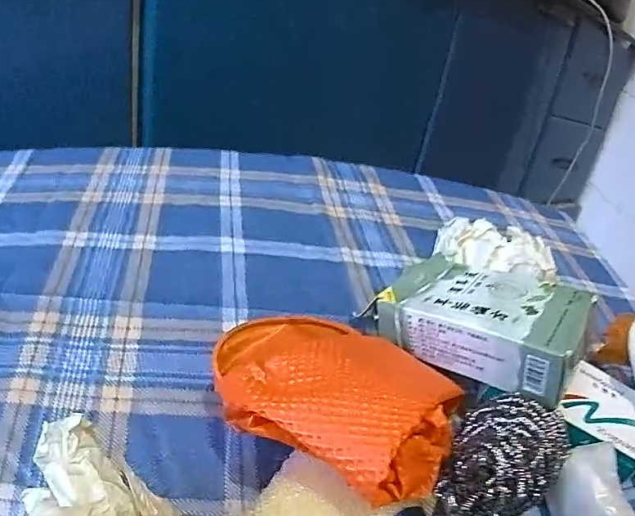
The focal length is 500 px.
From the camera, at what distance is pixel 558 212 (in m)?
0.434

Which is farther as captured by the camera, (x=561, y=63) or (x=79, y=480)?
(x=561, y=63)

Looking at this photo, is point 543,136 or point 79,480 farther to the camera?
point 543,136

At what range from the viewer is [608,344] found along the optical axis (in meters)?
0.255

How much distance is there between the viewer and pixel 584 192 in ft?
4.336

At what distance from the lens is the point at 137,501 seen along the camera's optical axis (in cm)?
9.7

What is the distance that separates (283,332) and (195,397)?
1.66 inches

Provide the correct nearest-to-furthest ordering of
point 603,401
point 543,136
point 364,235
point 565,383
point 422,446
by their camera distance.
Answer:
point 422,446 → point 565,383 → point 603,401 → point 364,235 → point 543,136

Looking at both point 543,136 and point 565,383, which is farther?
point 543,136

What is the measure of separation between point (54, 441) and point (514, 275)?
0.647 feet

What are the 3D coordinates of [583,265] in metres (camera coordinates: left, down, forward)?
(-0.211, -0.006, 0.360)

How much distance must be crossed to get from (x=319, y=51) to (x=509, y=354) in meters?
0.511

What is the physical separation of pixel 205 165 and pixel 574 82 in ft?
3.182

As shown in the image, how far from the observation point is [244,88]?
1.862 feet

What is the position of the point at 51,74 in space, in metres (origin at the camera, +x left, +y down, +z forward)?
(0.243, -0.194, 0.424)

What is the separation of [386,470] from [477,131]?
2.790ft

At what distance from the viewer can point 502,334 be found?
0.181 meters

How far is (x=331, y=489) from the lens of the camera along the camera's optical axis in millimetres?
136

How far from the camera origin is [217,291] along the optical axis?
23.6 centimetres

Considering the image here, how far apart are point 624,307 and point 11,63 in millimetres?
555

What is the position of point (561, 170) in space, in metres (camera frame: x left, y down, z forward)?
(-0.616, -0.243, 1.155)

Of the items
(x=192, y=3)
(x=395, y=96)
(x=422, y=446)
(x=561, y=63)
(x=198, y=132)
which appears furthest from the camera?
(x=561, y=63)

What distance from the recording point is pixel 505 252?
24.0 centimetres
